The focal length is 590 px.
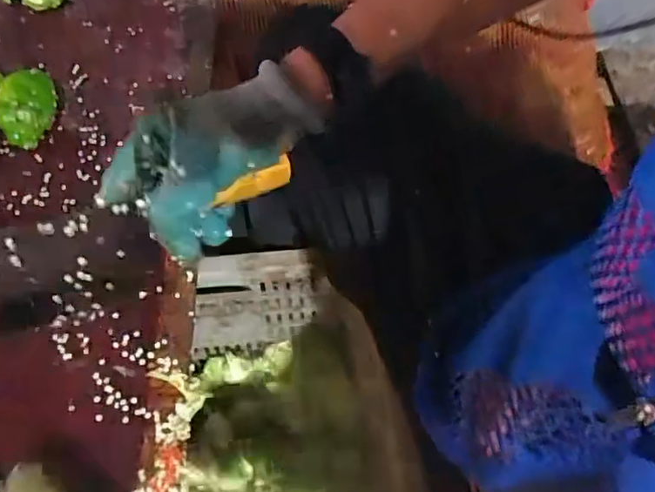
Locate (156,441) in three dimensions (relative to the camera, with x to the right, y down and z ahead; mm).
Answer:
(-121, 136, 410)

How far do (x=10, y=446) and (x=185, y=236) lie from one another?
0.20 meters

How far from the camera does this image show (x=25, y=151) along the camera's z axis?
530 mm

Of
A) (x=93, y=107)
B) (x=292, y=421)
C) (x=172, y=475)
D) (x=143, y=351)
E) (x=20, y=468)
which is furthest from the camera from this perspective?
(x=292, y=421)

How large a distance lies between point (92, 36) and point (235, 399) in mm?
452

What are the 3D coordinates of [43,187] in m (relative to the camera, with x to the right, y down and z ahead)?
(-0.260, -0.053, 0.512)

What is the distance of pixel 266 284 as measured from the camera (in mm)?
611

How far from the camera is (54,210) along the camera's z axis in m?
0.50

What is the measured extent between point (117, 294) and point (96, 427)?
0.327 feet

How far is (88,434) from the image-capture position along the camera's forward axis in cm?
41.4

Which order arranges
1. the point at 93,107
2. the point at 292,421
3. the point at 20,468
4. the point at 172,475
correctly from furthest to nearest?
the point at 292,421 → the point at 93,107 → the point at 172,475 → the point at 20,468

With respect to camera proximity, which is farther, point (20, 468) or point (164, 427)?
point (164, 427)

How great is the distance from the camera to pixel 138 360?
1.443 feet

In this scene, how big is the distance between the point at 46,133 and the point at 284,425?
1.370 ft

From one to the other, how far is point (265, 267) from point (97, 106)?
0.754 feet

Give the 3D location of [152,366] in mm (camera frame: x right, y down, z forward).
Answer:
(-132, 90, 438)

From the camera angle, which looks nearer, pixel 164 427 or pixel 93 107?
pixel 164 427

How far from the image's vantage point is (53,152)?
0.53 m

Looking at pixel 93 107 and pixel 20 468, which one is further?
pixel 93 107

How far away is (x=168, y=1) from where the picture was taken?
643 millimetres

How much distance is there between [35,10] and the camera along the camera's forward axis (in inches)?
24.30

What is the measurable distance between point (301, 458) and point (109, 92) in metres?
0.45

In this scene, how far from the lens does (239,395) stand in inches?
27.47
